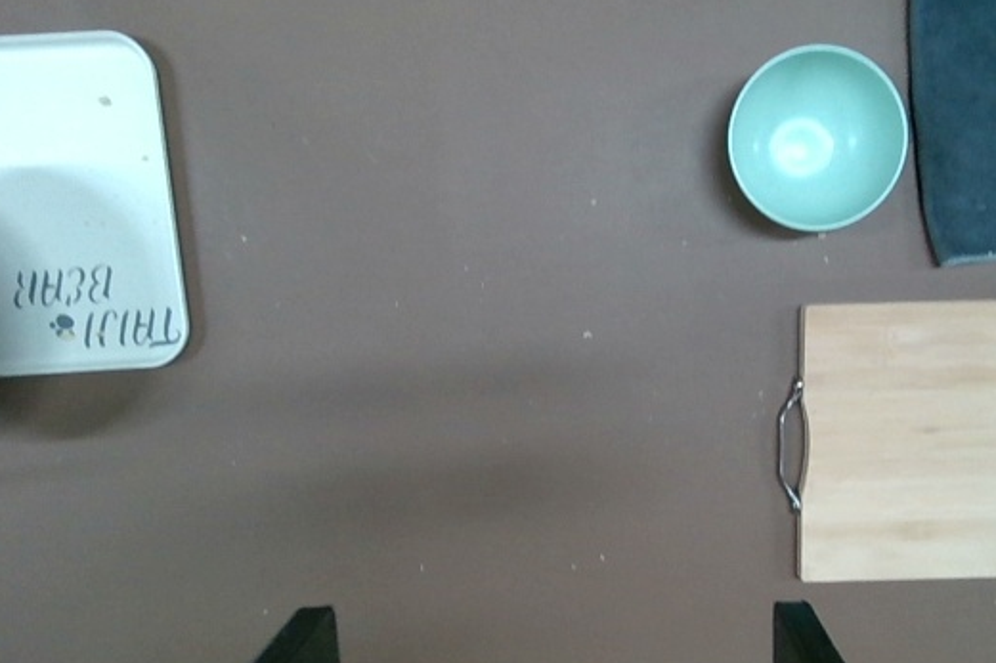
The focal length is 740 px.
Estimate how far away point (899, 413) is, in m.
0.615
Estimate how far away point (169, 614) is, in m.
0.643
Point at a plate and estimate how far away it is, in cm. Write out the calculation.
Position in the image: (86, 258)
Edges: (73, 32), (90, 370)
Apparent size = √((90 − 73)² + (370 − 32)²) = 338 px
Real size ≈ 27.0 cm
Distance from the camera = focal length × real size ÷ apparent size = 740 × 27.0 ÷ 338 = 59.1 cm
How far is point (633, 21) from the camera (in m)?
0.584
